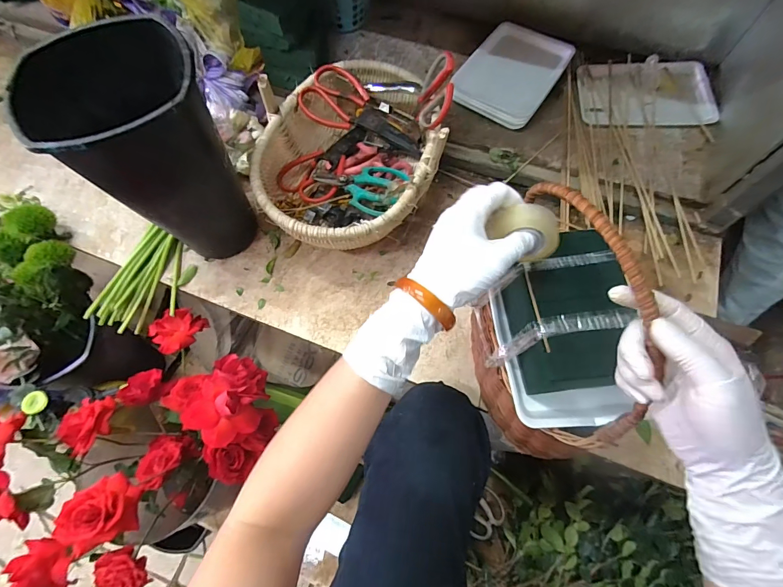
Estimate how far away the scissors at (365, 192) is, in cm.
63.2
